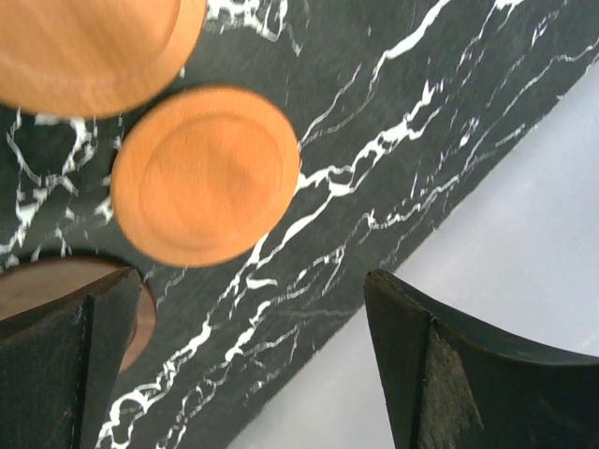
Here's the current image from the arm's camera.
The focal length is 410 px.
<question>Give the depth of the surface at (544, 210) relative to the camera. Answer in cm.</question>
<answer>Depth: 32.6 centimetres.</answer>
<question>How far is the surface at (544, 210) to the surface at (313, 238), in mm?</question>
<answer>197 millimetres</answer>
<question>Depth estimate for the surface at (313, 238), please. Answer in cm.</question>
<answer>Somewhere near 25.0 centimetres.</answer>
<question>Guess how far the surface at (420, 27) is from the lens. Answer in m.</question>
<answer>Somewhere near 0.206 metres.</answer>
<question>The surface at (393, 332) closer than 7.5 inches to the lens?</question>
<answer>Yes</answer>
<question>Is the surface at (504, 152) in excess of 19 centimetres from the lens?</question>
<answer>Yes</answer>
